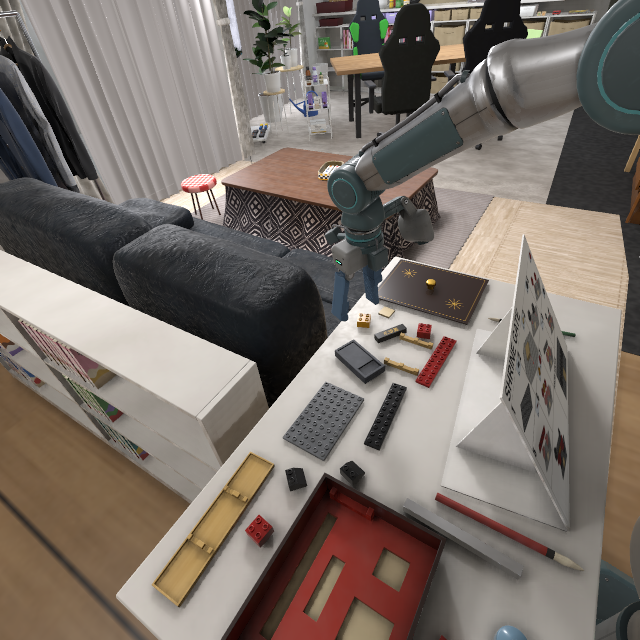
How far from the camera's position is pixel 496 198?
3.080 m

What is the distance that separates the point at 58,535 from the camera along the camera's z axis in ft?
4.579

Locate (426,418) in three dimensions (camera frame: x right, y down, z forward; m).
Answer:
(0.211, 0.195, 0.768)

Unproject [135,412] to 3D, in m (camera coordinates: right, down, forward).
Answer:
(-0.519, 0.260, 1.092)

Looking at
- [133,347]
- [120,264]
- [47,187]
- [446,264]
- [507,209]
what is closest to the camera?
[133,347]

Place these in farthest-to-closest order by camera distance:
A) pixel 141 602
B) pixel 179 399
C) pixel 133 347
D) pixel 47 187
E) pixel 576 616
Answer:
1. pixel 47 187
2. pixel 133 347
3. pixel 179 399
4. pixel 141 602
5. pixel 576 616

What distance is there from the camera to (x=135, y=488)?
4.940 feet

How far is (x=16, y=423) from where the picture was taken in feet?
5.887

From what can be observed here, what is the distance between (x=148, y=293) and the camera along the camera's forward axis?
1121 millimetres

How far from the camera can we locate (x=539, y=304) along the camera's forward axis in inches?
29.01

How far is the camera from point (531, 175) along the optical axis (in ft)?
10.998

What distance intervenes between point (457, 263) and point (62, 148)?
251.0cm

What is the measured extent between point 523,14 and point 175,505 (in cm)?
630.6

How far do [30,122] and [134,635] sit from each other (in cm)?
243.1

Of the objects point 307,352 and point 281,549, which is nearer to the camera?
point 281,549

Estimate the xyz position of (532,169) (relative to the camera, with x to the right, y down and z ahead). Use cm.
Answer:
(188.7, -133.7, 344.5)

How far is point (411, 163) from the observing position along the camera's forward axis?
0.503 meters

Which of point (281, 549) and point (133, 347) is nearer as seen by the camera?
point (281, 549)

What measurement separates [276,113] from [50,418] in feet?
15.868

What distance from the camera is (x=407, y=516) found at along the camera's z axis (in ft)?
2.078

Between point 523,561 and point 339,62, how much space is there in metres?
5.059

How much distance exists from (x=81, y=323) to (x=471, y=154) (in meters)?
3.901

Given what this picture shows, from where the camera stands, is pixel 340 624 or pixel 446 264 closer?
pixel 340 624
